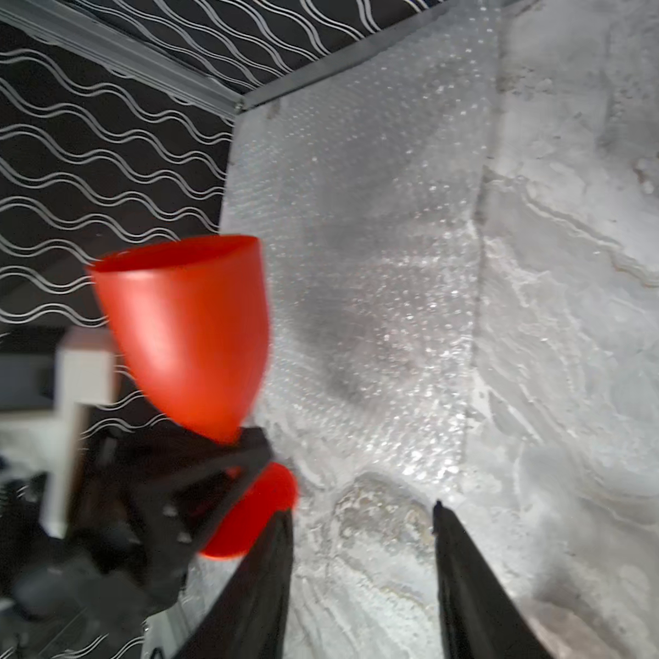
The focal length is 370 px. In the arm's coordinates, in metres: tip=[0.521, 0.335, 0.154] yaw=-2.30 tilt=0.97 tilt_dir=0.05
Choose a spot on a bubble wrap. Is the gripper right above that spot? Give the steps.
Bubble wrap: pixel (357, 158)
Going straight down, the gripper lands at: (560, 465)
Offset right in the image: about -0.146 m
Offset up in the image: about 0.219 m
Image right, in the arm's axes = (cos(yaw), sin(yaw)) = (cos(-2.30), sin(-2.30)) = (-0.666, -0.746)
Image up, in the arm's axes = (-sin(yaw), cos(yaw)) = (0.746, -0.666)
Move = offset right * image right + offset up * image up = -0.146 * (-0.666, -0.746) + 0.219 * (0.746, -0.666) = (0.261, -0.037) m
Target = tip + move = (0.521, 0.335) + (0.261, -0.037) = (0.782, 0.298) m
Length of the move = sqrt(0.261^2 + (-0.037)^2) = 0.264 m
Lined up (within 0.02 m)? 0.264 >= 0.02, so no
